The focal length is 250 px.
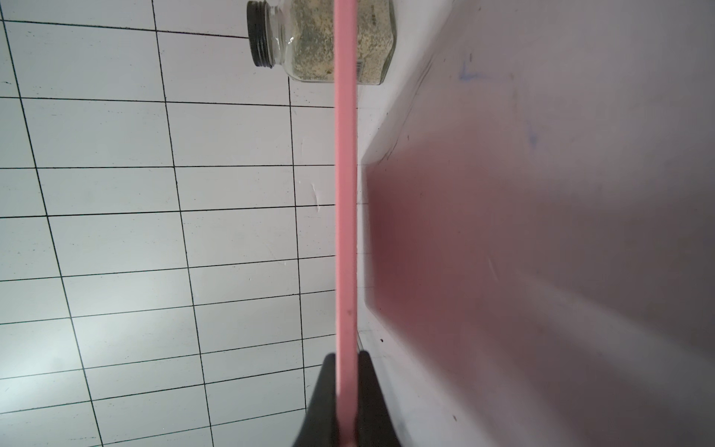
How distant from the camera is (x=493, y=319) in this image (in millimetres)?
103

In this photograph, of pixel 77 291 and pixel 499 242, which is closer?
pixel 499 242

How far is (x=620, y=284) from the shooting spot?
0.06 metres

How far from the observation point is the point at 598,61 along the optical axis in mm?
62

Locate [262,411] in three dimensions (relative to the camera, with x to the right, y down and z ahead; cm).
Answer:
(-15.7, 32.4, 46.3)

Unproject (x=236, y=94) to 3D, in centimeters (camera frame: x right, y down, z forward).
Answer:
(-16.0, -17.4, 36.2)

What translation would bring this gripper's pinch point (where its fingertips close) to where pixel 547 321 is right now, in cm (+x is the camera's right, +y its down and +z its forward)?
(6.3, -2.2, -1.6)

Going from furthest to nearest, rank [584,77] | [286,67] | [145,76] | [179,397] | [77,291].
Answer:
[179,397]
[77,291]
[145,76]
[286,67]
[584,77]

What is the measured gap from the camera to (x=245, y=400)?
1.488ft

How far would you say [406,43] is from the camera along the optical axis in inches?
6.86

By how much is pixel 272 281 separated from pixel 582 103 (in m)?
0.42

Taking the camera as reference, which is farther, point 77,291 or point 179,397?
point 179,397

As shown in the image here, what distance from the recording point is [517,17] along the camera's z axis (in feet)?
0.28

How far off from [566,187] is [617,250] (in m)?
0.02

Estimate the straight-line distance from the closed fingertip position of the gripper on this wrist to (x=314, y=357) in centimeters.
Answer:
41.4

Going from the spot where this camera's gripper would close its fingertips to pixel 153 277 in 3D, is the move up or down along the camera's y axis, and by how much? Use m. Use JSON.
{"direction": "down", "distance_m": 0.027}

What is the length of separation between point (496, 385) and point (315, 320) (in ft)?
1.25

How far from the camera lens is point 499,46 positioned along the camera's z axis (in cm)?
9.3

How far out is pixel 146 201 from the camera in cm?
36.5

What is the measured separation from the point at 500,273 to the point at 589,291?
0.03 meters

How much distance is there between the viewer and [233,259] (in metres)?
0.40

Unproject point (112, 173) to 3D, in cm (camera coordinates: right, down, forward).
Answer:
(-33.0, -6.6, 35.0)

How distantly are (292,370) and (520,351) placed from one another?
454 millimetres

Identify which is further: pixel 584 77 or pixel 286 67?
pixel 286 67

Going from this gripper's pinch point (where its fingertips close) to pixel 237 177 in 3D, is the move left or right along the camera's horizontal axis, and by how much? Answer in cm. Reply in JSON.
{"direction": "left", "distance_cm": 16.9}

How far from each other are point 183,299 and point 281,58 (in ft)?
1.22

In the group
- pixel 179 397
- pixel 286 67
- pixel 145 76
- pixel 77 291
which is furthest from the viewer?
pixel 179 397
